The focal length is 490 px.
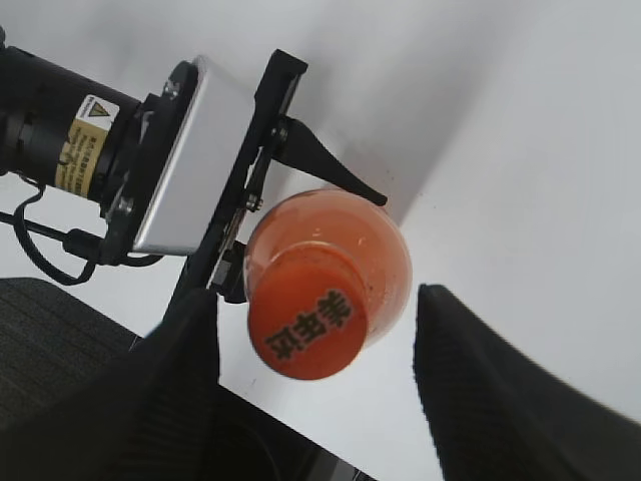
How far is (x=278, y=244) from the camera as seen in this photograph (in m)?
0.16

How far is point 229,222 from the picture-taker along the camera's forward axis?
25.9 centimetres

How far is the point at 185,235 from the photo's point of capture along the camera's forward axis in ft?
0.59

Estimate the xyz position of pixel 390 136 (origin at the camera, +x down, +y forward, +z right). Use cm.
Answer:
(-6.1, 34.8, 4.8)

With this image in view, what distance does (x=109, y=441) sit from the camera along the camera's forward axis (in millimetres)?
63

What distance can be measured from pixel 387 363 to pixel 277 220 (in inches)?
8.81

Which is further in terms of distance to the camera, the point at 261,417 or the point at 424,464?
the point at 261,417

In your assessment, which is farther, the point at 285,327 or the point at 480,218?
the point at 480,218

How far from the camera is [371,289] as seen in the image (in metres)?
0.14

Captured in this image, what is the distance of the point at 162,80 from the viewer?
36.8 centimetres

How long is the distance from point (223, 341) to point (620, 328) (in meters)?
0.28

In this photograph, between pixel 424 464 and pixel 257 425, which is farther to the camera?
pixel 257 425

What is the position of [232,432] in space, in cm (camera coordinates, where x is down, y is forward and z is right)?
(21.9, 51.6, -9.4)

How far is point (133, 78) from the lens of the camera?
0.37 m

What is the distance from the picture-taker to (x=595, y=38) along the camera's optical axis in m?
0.33

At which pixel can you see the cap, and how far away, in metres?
[308, 316], 0.114 metres

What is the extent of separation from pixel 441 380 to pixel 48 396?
1531 mm

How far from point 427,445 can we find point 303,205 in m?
0.27
